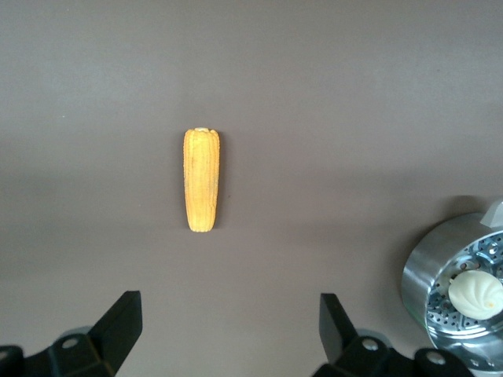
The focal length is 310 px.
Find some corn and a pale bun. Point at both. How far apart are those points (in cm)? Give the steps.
Corn: at (202, 179), depth ≈ 43.4 cm
Pale bun: at (475, 293), depth ≈ 47.4 cm
Difference across the image ≈ 45.9 cm
Depth difference = 47.4 − 43.4 = 4.0 cm
Distance = √(difference across the image² + depth difference²) = √(45.9² + 4.0²) = 46.1 cm
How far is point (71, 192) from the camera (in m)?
0.483
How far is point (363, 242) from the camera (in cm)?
50.4
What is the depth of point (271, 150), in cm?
46.8
